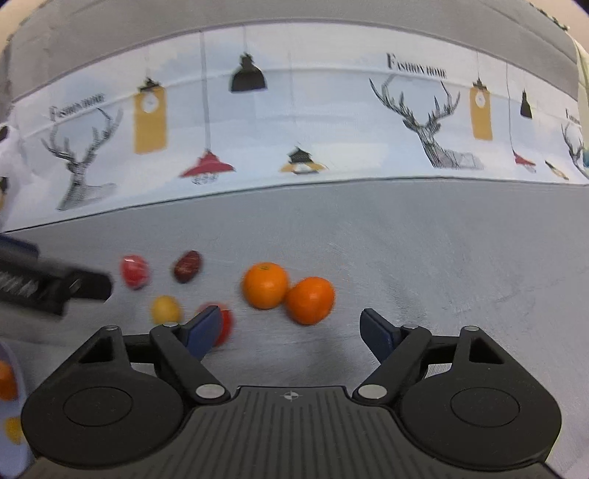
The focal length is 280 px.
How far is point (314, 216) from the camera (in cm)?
29.5
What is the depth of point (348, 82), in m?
0.38
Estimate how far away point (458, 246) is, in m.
0.26
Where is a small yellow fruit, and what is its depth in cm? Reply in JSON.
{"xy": [166, 310], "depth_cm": 19.6}
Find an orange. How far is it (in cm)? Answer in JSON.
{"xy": [264, 285], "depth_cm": 20.5}
